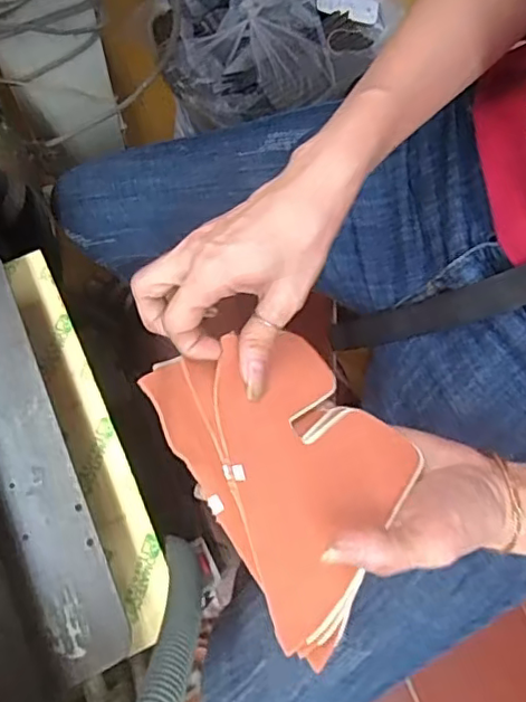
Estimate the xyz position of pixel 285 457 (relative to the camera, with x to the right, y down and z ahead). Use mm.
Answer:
(8, 51, 356)

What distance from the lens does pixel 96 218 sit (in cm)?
59.6

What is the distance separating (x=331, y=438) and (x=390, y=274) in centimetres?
17.1

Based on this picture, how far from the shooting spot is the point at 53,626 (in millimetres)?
430

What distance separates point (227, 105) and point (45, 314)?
0.530 meters

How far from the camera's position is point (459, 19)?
352 millimetres

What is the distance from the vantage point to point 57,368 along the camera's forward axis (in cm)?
54.1

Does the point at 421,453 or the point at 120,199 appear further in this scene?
the point at 120,199

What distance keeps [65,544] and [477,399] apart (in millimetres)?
290

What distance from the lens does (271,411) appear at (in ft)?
1.235

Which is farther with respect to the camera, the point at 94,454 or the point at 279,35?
the point at 279,35

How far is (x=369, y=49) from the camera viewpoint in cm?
91.6

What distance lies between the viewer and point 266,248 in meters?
0.340

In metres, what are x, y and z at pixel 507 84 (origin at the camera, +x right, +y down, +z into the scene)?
(0.170, -0.193, 0.438)

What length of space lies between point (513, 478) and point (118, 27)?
37.45 inches

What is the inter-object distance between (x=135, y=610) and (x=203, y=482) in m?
0.225

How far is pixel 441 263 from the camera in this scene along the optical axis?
0.462 m

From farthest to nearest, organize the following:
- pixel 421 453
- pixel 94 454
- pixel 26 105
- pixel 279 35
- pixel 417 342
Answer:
pixel 279 35
pixel 26 105
pixel 94 454
pixel 417 342
pixel 421 453

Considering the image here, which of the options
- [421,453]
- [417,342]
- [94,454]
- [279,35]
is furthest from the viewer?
[279,35]

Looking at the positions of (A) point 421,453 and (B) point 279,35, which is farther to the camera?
(B) point 279,35

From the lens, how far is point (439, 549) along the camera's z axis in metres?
0.318

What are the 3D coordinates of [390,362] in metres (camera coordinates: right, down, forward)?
(0.092, 0.001, 0.504)

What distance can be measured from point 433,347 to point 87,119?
1.702 feet
